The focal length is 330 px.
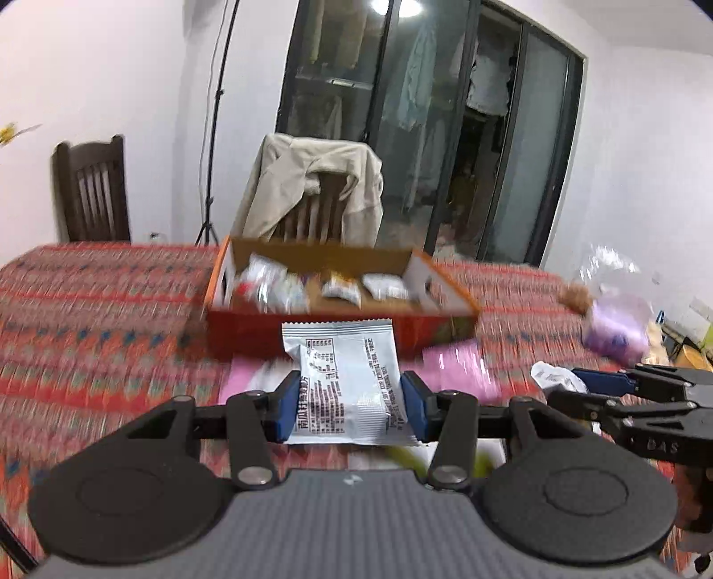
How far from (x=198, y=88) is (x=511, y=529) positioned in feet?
6.491

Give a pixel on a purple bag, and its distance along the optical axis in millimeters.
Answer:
(617, 330), 445 millimeters

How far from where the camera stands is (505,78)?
7.668 ft

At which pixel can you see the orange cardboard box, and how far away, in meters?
(256,331), 0.323 meters

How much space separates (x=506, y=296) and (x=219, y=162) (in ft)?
5.211

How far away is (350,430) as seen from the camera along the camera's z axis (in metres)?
0.126

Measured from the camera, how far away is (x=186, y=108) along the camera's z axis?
1.427m

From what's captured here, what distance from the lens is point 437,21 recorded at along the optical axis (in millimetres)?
1659

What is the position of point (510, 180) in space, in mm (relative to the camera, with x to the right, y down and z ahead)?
(1188, -887, 2215)

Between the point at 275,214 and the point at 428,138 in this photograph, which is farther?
the point at 428,138

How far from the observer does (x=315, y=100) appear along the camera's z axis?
1.800 meters

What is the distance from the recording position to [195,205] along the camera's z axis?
168.5cm

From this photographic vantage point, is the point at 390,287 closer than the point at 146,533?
No

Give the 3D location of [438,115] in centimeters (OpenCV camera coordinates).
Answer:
(63.6, -135.6, 216.6)

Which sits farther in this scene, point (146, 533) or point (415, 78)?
point (415, 78)

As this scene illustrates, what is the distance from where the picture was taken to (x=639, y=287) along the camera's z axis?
19.79 inches

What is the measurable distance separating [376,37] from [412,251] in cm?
188.7

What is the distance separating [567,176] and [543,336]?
2.515m

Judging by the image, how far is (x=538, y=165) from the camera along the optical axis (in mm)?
2196

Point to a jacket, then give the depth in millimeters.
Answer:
(312, 187), 1221 millimeters

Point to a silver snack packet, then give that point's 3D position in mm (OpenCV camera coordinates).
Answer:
(346,383), at (-3, 37, 139)
